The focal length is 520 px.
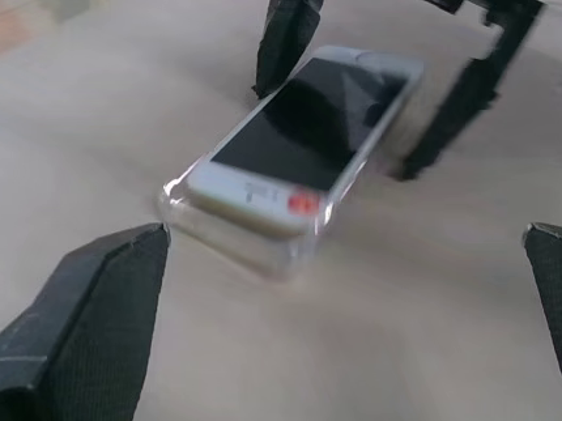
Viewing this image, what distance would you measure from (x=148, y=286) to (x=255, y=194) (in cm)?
9.7

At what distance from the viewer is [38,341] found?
0.061 metres

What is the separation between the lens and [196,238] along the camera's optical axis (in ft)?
0.582

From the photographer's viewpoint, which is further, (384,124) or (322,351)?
(384,124)

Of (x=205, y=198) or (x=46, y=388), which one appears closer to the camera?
(x=46, y=388)

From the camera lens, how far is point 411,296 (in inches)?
6.45

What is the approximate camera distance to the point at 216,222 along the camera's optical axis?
0.181 meters

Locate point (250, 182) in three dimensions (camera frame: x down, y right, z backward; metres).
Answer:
(-0.010, -0.011, -0.189)

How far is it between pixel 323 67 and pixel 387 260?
11.3 centimetres

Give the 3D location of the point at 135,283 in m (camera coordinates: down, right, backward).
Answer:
(0.012, -0.023, -0.083)

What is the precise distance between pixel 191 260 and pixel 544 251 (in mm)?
109

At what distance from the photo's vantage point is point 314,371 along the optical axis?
142 mm

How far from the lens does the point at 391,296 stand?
0.164 m

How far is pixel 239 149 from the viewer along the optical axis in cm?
20.2

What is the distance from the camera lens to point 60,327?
2.46 inches

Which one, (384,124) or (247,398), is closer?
(247,398)
